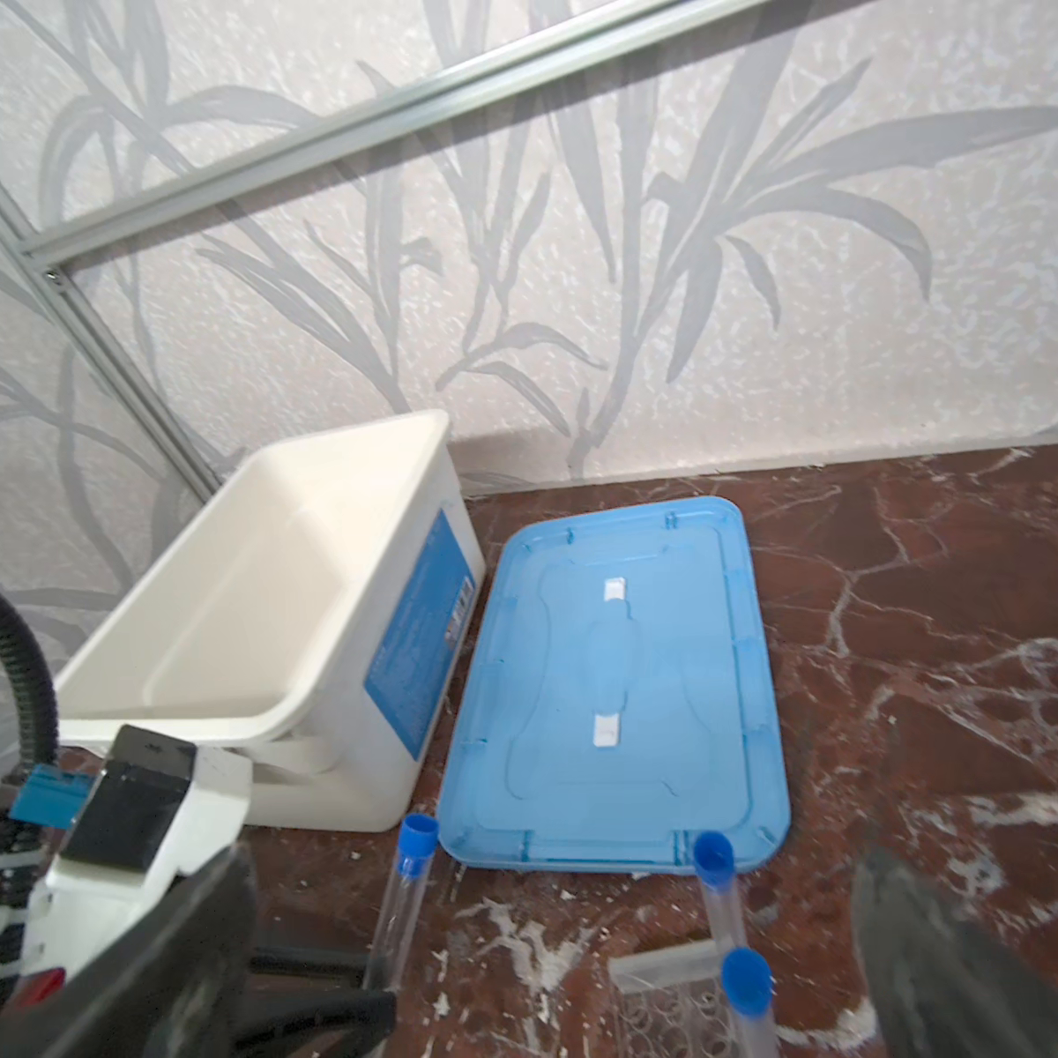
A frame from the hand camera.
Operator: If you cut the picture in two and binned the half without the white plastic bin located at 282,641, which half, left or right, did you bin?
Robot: Right.
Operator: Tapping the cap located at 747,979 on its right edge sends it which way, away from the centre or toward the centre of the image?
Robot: Toward the centre.
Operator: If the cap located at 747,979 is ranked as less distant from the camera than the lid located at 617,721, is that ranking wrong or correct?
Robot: Correct.
